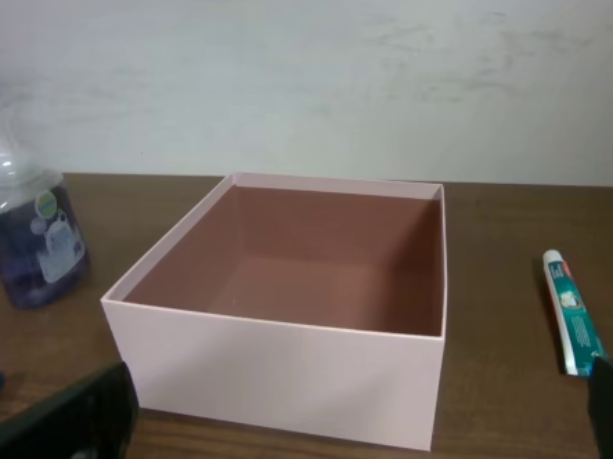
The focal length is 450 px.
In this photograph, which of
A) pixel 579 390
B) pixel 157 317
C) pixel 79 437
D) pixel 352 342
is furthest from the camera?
pixel 579 390

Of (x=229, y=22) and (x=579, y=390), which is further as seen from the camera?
(x=229, y=22)

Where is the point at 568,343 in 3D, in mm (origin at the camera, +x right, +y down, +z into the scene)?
(194, 85, 315)

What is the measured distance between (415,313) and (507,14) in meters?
0.368

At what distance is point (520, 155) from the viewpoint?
0.574 meters

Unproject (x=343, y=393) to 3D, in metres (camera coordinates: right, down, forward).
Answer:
(0.021, 0.090, 0.248)

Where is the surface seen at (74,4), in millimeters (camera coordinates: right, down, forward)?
(-288, -281, 583)

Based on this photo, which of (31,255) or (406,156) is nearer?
(31,255)

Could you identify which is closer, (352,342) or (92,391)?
(92,391)

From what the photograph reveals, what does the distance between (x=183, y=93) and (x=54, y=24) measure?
0.582 ft

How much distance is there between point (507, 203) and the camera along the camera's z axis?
54.3cm

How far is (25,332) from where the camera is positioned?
38.9 cm

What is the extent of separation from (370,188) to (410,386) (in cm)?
19.6

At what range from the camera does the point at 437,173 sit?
23.99 inches

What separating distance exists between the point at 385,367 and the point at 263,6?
470 millimetres

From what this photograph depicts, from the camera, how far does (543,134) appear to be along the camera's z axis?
55.4cm

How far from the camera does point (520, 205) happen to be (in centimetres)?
53.7

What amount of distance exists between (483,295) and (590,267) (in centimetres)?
12.4

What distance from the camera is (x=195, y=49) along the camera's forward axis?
583 mm

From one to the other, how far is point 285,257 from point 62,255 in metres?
0.199

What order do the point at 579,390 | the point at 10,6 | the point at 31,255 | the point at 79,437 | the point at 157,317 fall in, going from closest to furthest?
the point at 79,437, the point at 157,317, the point at 579,390, the point at 31,255, the point at 10,6

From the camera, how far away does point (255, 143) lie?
0.636 m

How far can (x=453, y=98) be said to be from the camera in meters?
0.553
